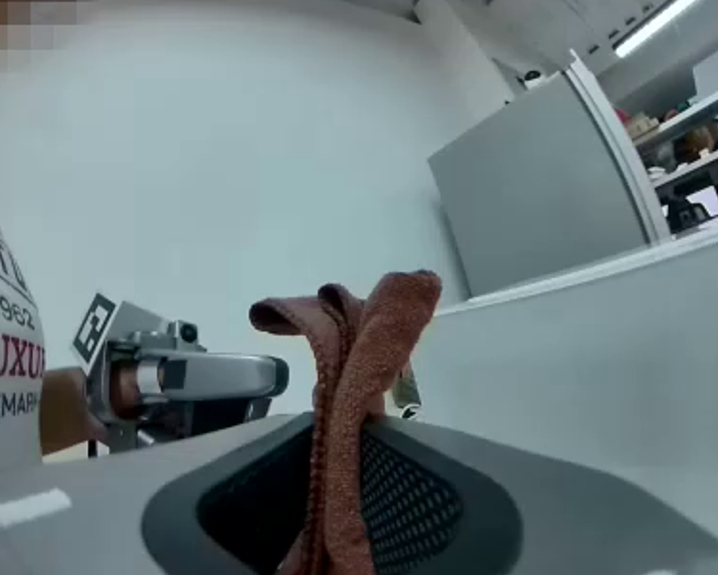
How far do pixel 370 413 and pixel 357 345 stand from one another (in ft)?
0.078

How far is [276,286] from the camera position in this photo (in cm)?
76.7

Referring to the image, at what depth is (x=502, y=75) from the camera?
3.975 ft

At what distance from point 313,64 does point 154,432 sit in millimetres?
1337

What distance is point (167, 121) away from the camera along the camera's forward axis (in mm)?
717

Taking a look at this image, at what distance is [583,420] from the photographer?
0.203 metres

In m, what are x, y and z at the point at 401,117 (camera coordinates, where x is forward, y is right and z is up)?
(1.134, 0.189, 0.734)

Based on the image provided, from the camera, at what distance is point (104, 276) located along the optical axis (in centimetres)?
57.8

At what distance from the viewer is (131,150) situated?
25.81 inches

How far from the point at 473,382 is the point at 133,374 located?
32.3 centimetres

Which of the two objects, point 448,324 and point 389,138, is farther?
point 389,138

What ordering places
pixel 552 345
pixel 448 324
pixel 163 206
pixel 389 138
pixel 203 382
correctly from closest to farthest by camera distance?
pixel 203 382 < pixel 552 345 < pixel 448 324 < pixel 163 206 < pixel 389 138

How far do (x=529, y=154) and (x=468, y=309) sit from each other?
2.082ft

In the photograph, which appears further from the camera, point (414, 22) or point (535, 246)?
point (414, 22)

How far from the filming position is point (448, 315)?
0.327 metres

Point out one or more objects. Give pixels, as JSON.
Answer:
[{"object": "microwave", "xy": [692, 363]}]

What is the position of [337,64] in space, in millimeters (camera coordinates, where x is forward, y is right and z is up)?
(1067, -85, 981)

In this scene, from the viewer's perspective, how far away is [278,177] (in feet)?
2.746
